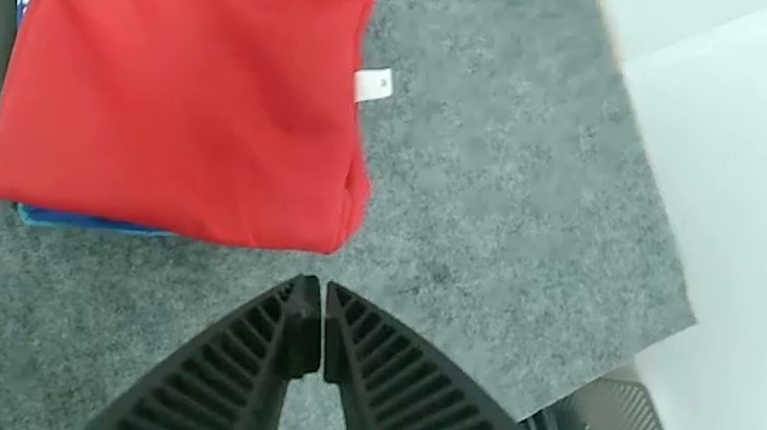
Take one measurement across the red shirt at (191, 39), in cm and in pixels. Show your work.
Physical size ≈ 13.9 cm
Edge pixels: (18, 17), (359, 62)
Apparent size = sqrt((359 - 18)^2 + (62 - 17)^2) = 344 px
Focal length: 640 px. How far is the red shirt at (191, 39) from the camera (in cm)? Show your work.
Distance from the camera = focal length * physical size / apparent size = 640 * 13.9 / 344 = 25.9 cm
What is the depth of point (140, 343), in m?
0.30
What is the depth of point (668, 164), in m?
0.51
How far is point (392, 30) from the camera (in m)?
0.39
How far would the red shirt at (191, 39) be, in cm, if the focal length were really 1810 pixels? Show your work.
Distance from the camera = focal length * physical size / apparent size = 1810 * 13.9 / 344 = 73.1 cm
